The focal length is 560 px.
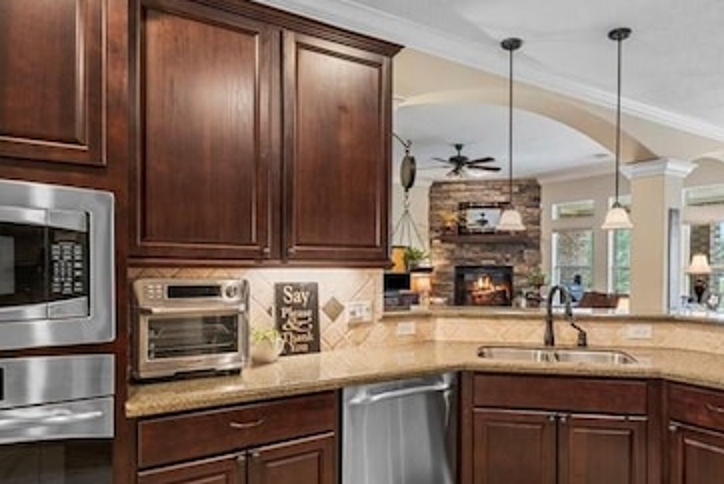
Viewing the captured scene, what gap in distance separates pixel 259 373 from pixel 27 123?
1265 millimetres

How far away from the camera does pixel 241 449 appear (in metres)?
2.11

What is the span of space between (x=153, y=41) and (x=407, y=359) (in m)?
1.78

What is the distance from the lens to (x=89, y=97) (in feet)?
6.37

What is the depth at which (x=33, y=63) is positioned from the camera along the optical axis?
1883 millimetres

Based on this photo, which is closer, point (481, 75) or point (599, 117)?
point (481, 75)

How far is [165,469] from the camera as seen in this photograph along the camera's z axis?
6.46ft

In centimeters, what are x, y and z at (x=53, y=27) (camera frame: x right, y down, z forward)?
(-96, -67, 191)

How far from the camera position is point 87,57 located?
6.39ft

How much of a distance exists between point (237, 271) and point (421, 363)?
1.02m

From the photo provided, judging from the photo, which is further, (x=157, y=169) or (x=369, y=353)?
(x=369, y=353)

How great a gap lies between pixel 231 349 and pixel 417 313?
4.17ft

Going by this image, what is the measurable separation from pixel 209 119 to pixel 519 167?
6.96 metres

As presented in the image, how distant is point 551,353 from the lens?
9.95ft

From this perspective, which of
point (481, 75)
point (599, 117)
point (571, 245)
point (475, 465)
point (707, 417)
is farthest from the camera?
point (571, 245)

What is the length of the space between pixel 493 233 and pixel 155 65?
293 inches

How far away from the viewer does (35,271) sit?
1800 millimetres

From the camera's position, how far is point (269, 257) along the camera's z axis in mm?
2568

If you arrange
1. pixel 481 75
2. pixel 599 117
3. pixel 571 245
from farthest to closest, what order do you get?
1. pixel 571 245
2. pixel 599 117
3. pixel 481 75

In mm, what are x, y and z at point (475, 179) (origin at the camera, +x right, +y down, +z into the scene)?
(1972, -1052, 9489)

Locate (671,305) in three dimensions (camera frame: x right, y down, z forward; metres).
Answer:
(3.00, 0.61, 5.10)

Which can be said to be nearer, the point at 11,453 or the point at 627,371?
the point at 11,453

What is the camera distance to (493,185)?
9599mm
